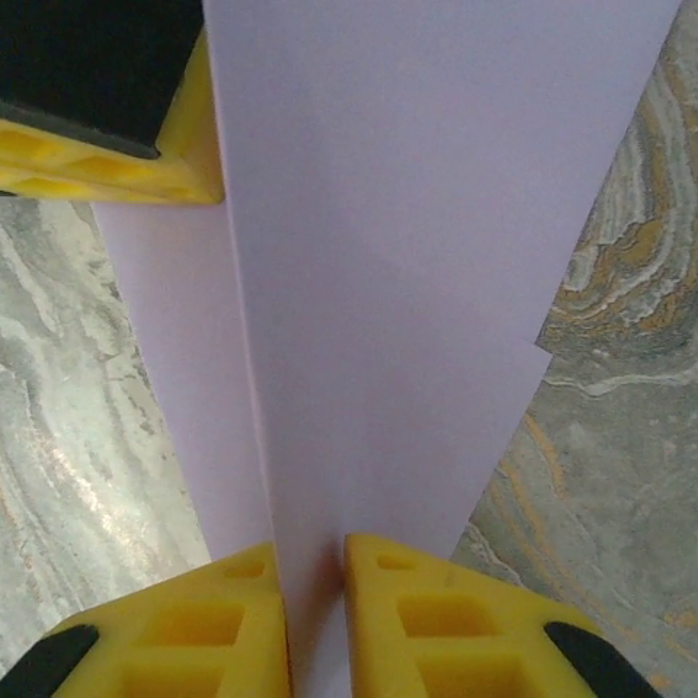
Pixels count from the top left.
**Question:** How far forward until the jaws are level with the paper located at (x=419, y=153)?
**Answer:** 39 millimeters

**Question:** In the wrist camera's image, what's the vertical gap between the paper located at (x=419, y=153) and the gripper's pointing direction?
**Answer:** Up: 60 millimeters

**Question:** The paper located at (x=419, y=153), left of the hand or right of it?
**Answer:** Right

